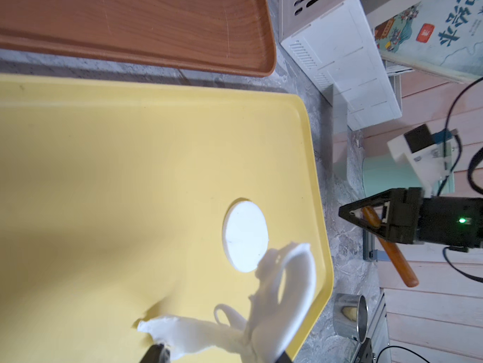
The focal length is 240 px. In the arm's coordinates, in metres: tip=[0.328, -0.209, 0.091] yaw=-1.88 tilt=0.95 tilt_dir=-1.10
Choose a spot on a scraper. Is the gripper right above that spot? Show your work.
Scraper: pixel (396, 258)
Where the gripper would land: (130, 316)
Error right in the image ≈ 0.313 m
Error up in the image ≈ 0.028 m
Image right, in the arm's axes = (cos(yaw), sin(yaw)) = (cos(-1.88), sin(-1.88)) = (-0.304, -0.953)
Image up, in the arm's axes = (-sin(yaw), cos(yaw)) = (0.953, -0.304)
Move = error right × image right + error up × image up = 0.313 × (-0.304, -0.953) + 0.028 × (0.953, -0.304) = (-0.068, -0.307) m
Target = tip + move = (0.328, -0.209) + (-0.068, -0.307) = (0.260, -0.516) m
Length of the move = √((-0.068)² + (-0.307)²) = 0.314 m
Lined up (within 0.02 m)? 0.314 ≥ 0.02, so no
